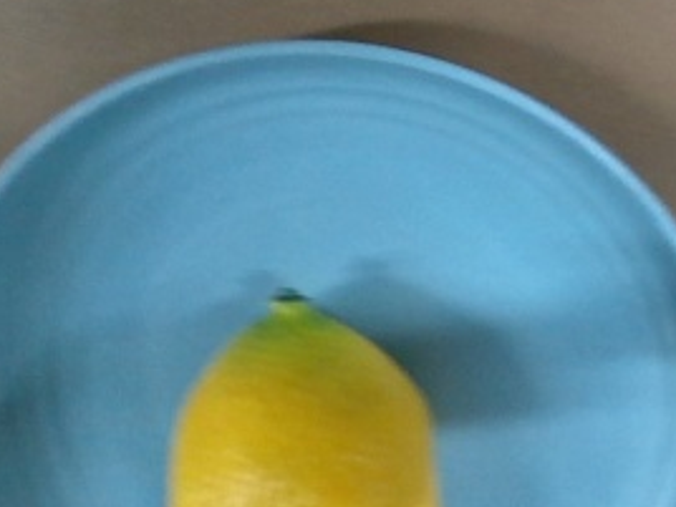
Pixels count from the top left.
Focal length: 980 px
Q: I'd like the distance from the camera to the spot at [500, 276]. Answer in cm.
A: It's about 24.0 cm away.
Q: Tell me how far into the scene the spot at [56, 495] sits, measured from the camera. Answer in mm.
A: About 275 mm from the camera.
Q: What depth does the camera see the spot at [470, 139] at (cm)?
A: Close to 22.4 cm.
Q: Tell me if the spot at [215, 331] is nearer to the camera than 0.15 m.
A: no
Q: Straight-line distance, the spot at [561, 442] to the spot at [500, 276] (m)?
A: Just about 0.049 m.
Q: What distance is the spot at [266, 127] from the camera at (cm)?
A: About 23.4 cm.
